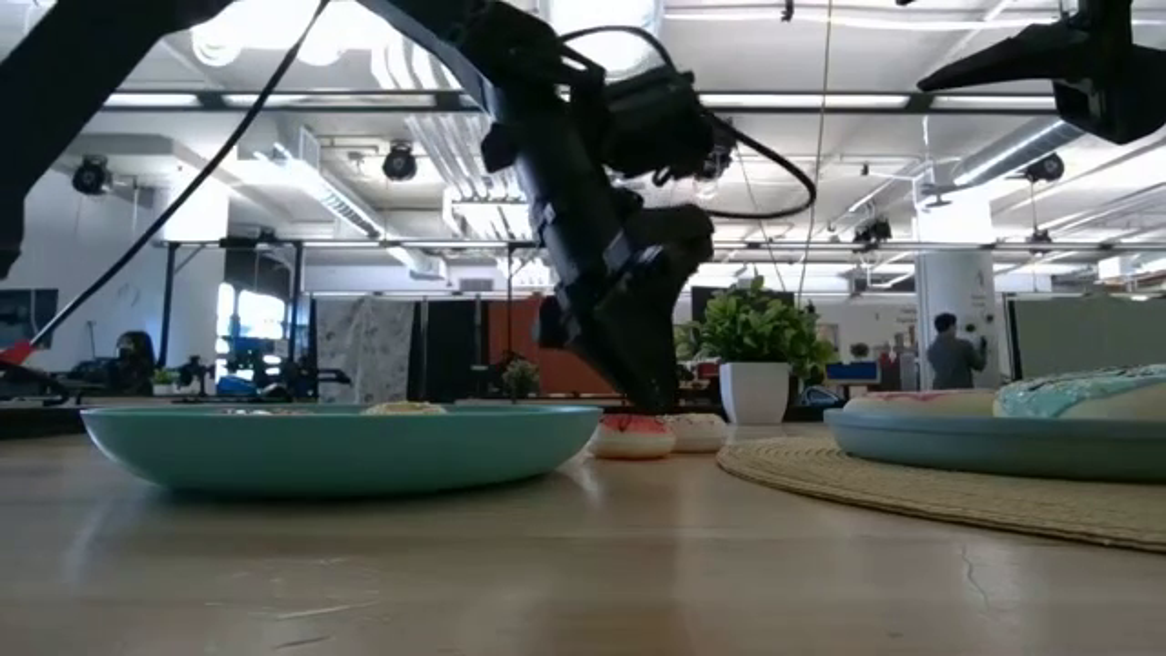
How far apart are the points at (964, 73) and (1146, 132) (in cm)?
9.4
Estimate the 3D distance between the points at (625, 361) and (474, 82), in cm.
22.1
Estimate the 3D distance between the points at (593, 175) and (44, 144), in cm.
37.0
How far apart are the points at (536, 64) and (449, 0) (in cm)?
8.5
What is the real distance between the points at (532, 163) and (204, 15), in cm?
28.0
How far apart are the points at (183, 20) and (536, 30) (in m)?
0.27
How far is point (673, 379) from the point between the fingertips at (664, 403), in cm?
2.2
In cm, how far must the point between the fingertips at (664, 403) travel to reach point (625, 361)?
4.0
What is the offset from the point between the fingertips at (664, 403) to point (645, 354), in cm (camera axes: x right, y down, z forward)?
-1.4, -3.3, -2.0
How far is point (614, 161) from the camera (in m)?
0.41
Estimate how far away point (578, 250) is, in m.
0.38
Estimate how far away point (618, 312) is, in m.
0.35
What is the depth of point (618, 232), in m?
0.31
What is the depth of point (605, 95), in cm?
40.2
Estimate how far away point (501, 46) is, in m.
0.38
